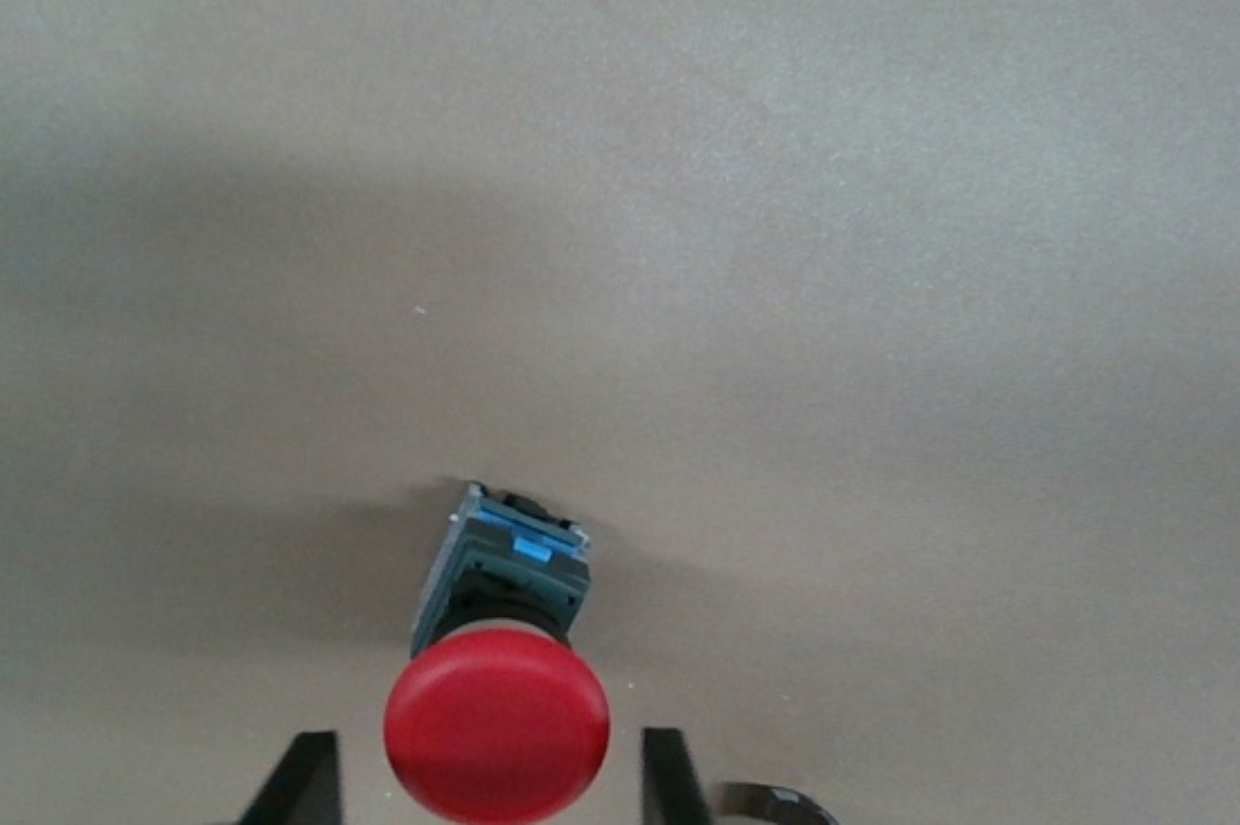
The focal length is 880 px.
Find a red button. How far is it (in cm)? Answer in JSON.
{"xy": [497, 717], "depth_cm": 14.7}
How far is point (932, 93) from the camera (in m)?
0.196
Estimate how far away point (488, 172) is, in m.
0.196
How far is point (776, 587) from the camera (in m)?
0.229
